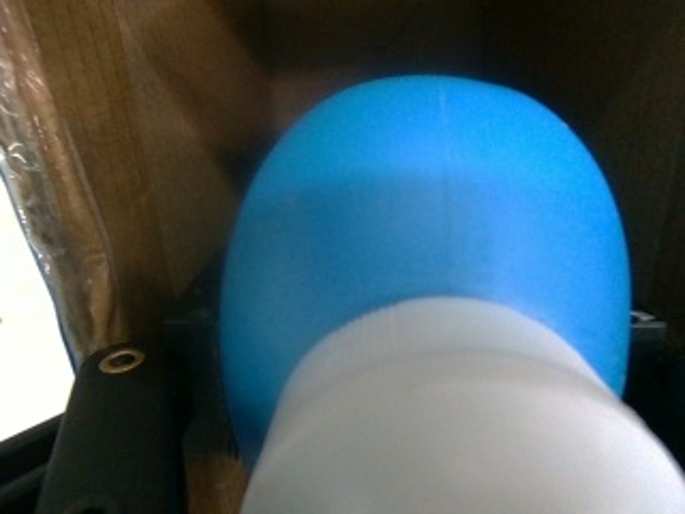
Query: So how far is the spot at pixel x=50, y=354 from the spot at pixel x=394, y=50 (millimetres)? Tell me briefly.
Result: Roughly 256 millimeters.
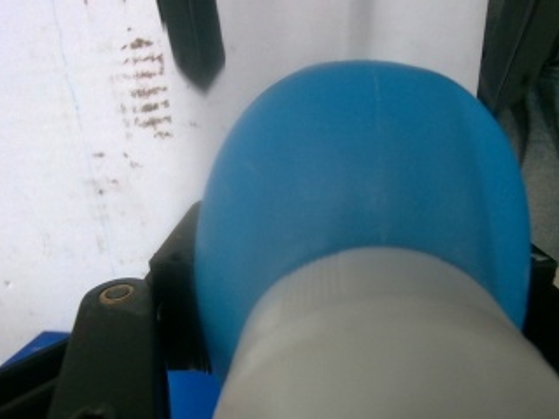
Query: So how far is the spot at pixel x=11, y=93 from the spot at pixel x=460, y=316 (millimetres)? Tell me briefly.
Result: Roughly 361 millimeters.
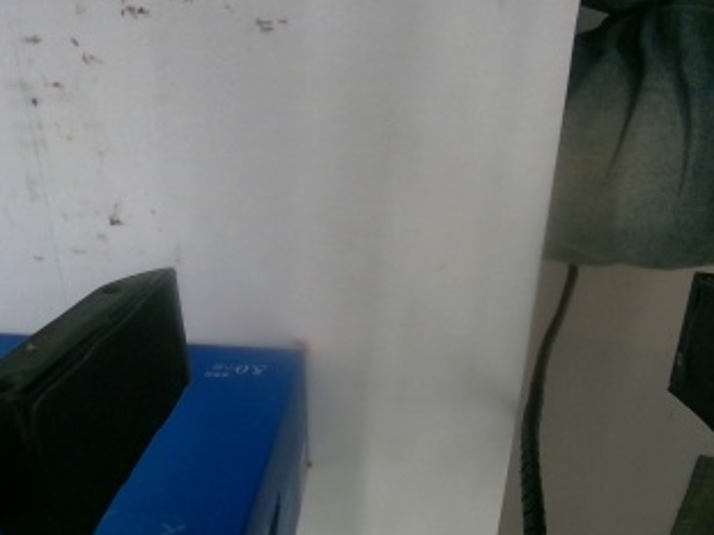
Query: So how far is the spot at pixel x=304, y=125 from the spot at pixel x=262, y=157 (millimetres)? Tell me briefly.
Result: Roughly 30 millimeters.
